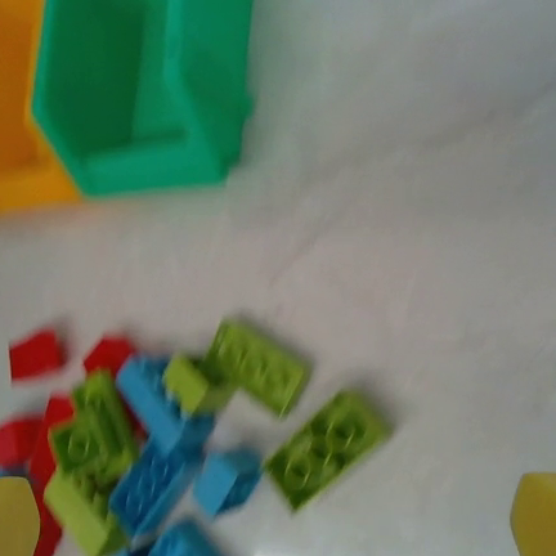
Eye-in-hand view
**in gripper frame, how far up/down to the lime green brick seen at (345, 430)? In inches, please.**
Down by 3.7 in.

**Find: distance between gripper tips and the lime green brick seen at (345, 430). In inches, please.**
6.6 in.

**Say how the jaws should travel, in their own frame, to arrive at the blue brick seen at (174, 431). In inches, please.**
Left by 2.1 in, down by 4.7 in, forward by 6.5 in.

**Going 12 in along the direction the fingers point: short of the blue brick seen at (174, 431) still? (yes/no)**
No.

